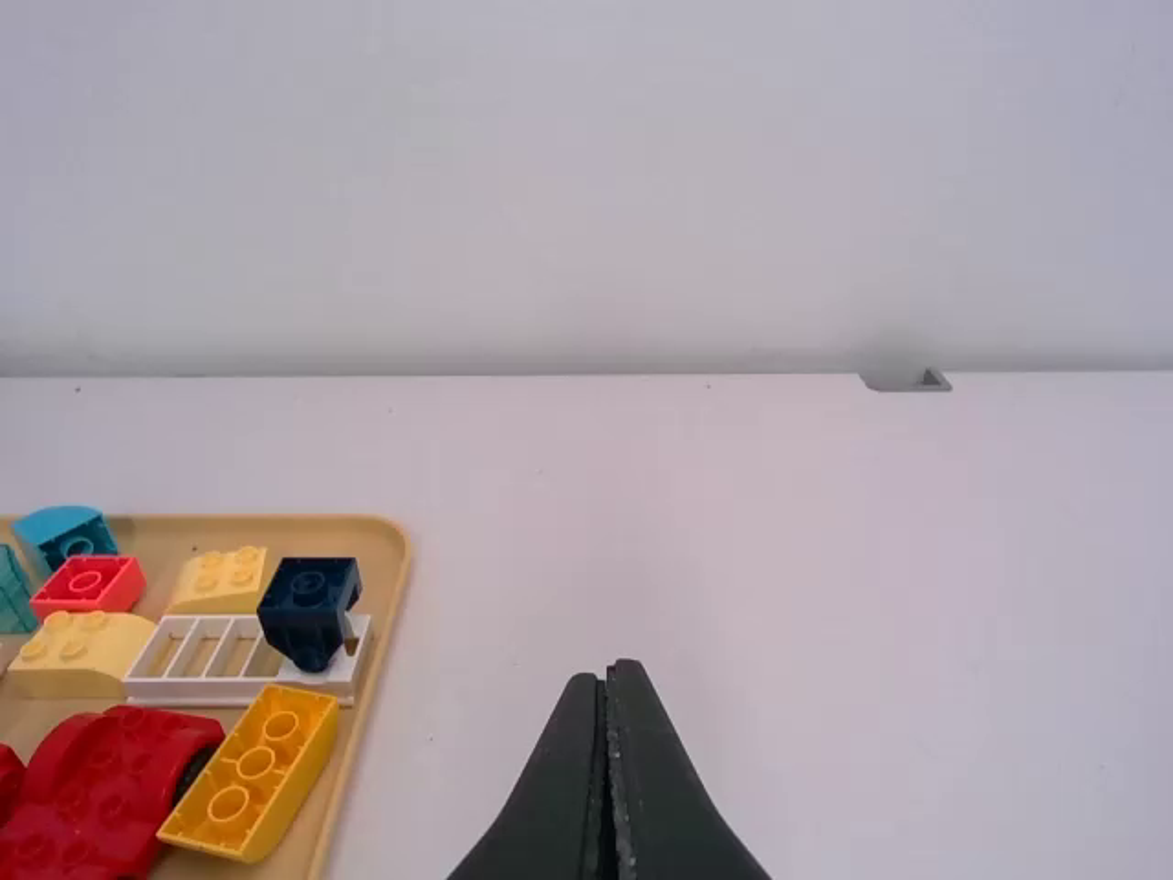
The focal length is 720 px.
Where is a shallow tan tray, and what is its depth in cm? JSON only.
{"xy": [387, 583], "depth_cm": 36.7}
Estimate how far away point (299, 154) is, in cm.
49.6
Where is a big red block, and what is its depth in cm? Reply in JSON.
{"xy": [120, 796], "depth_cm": 24.7}
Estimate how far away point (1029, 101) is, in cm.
48.9
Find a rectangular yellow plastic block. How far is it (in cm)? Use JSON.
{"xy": [272, 787], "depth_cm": 25.3}
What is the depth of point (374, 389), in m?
0.54
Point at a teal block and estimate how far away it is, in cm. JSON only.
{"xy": [11, 593], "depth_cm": 33.3}
